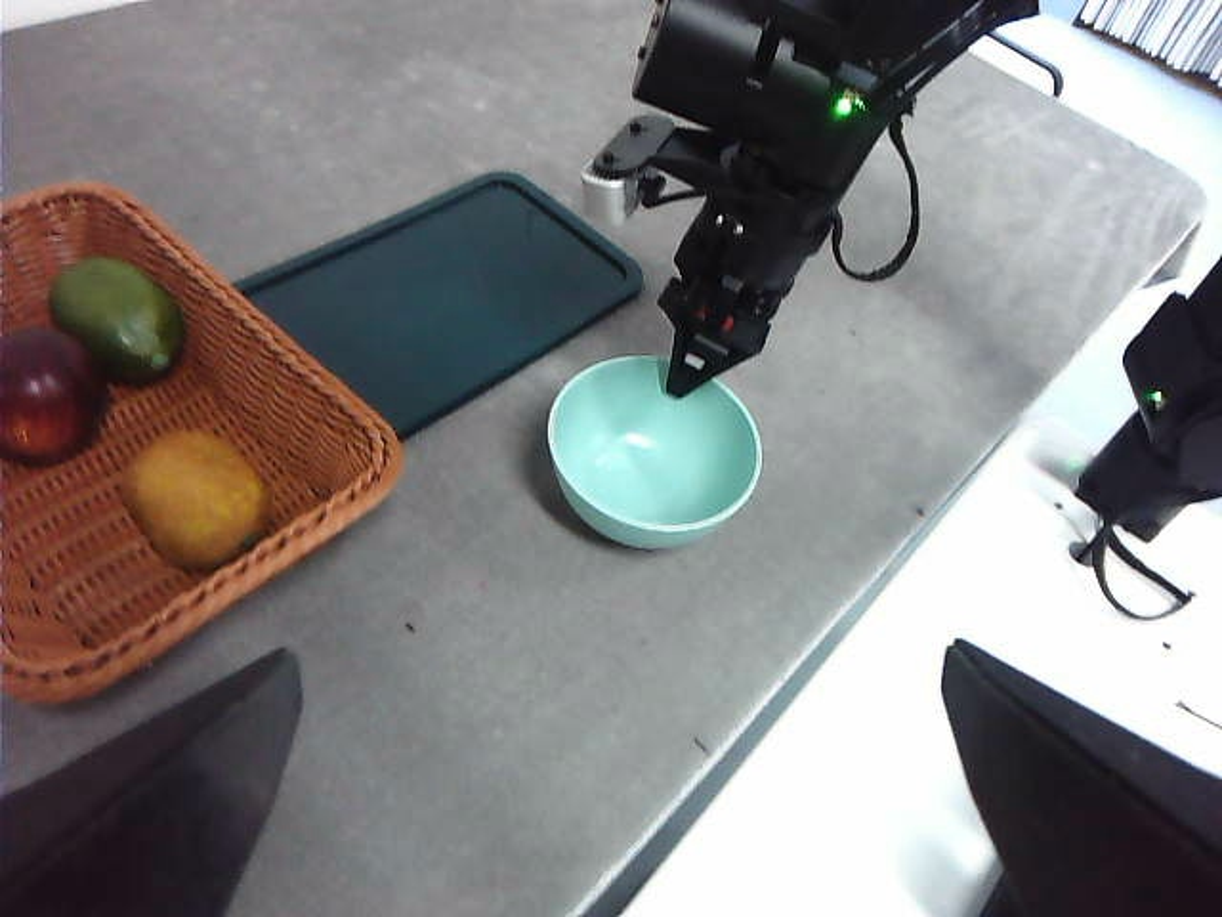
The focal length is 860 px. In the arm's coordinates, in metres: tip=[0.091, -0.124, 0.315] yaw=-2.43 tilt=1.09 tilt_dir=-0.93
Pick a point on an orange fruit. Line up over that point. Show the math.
Orange fruit: at (193, 497)
Going straight down, the gripper lands: below the picture
Gap right in the picture ≈ -0.175 m
Gap up in the picture ≈ 0.197 m
Picture right, in the arm's axes = (cos(yaw), sin(yaw)) = (cos(-2.43), sin(-2.43)) = (-0.757, -0.653)
Picture up, in the arm's axes = (-sin(yaw), cos(yaw)) = (0.653, -0.757)
Move = gap right × picture right + gap up × picture up = -0.175 × (-0.757, -0.653) + 0.197 × (0.653, -0.757) = (0.261, -0.035) m
New position = tip + move = (0.091, -0.124) + (0.261, -0.035) = (0.352, -0.159) m
Length of the move = √(0.261² + (-0.035)²) = 0.263 m
Lined up before moving (within 0.02 m)? 0.263 ≥ 0.02, so no
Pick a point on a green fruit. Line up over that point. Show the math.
Green fruit: at (121, 316)
Going straight down, the gripper lands: below the picture
Gap right in the picture ≈ -0.241 m
Gap up in the picture ≈ 0.302 m
Picture right, in the arm's axes = (cos(yaw), sin(yaw)) = (cos(-2.43), sin(-2.43)) = (-0.757, -0.653)
Picture up, in the arm's axes = (-sin(yaw), cos(yaw)) = (0.653, -0.757)
Move = gap right × picture right + gap up × picture up = -0.241 × (-0.757, -0.653) + 0.302 × (0.653, -0.757) = (0.380, -0.071) m
New position = tip + move = (0.091, -0.124) + (0.380, -0.071) = (0.471, -0.195) m
Length of the move = √(0.380² + (-0.071)²) = 0.387 m
Lined up before moving (within 0.02 m)? 0.387 ≥ 0.02, so no
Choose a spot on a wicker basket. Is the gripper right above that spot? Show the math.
Wicker basket: at (289, 409)
Going straight down, the gripper lands: below the picture
Gap right in the picture ≈ -0.152 m
Gap up in the picture ≈ 0.268 m
Picture right, in the arm's axes = (cos(yaw), sin(yaw)) = (cos(-2.43), sin(-2.43)) = (-0.757, -0.653)
Picture up, in the arm's axes = (-sin(yaw), cos(yaw)) = (0.653, -0.757)
Move = gap right × picture right + gap up × picture up = -0.152 × (-0.757, -0.653) + 0.268 × (0.653, -0.757) = (0.290, -0.104) m
New position = tip + move = (0.091, -0.124) + (0.290, -0.104) = (0.381, -0.228) m
Length of the move = √(0.290² + (-0.104)²) = 0.308 m
Lined up (within 0.02 m)? 0.308 ≥ 0.02, so no
